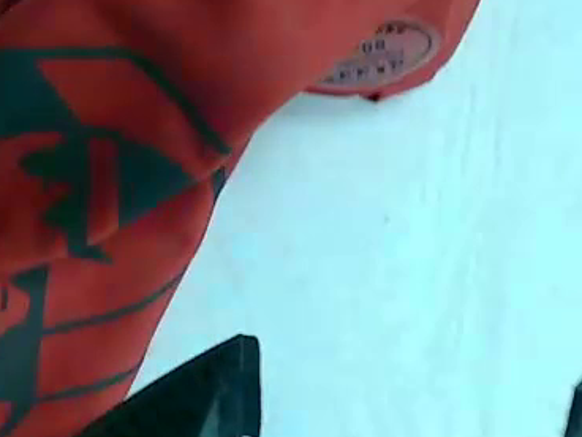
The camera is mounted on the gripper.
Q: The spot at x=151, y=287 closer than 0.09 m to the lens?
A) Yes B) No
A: B)
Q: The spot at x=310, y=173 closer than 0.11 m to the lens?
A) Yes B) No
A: B)
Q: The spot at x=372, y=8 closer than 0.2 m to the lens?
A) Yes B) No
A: A)
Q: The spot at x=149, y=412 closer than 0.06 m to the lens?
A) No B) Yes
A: A)
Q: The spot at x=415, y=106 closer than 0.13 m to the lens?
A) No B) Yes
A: A)
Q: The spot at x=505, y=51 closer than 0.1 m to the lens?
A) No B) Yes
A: A)
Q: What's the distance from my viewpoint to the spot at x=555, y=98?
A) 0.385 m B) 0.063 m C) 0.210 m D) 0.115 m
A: C)
